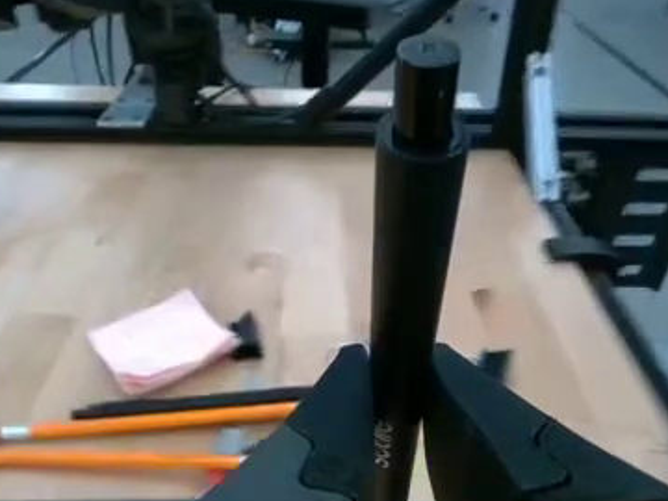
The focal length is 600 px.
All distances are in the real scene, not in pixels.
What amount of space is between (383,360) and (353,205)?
1.504ft

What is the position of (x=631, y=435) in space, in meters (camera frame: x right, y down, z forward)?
(0.170, 0.105, 0.340)

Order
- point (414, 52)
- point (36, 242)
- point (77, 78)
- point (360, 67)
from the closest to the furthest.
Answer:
point (414, 52) → point (36, 242) → point (360, 67) → point (77, 78)

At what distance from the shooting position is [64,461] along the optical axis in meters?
0.310

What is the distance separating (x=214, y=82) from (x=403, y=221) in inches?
24.68

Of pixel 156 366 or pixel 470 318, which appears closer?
pixel 156 366

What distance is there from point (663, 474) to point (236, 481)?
0.332m

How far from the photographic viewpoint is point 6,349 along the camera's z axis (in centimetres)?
38.3

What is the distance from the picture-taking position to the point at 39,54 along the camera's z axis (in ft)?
11.240

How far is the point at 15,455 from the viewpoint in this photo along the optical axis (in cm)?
31.2

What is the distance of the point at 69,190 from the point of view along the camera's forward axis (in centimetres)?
55.6

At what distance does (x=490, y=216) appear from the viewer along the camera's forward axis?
0.540 metres

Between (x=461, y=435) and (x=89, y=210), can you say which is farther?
(x=89, y=210)

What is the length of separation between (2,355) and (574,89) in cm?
341.9

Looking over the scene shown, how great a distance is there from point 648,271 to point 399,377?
737 millimetres

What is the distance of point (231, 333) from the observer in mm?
391

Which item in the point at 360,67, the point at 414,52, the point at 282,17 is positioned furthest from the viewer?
the point at 282,17

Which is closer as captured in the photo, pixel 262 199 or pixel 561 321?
pixel 561 321

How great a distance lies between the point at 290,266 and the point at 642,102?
3264 millimetres

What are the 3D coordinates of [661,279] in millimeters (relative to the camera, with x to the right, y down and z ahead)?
(402, 35, 735)

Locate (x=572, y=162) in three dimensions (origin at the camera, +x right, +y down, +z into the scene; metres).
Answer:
(0.266, -0.098, 0.671)

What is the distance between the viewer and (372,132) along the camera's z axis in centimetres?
64.6

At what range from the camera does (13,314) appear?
41.1 cm
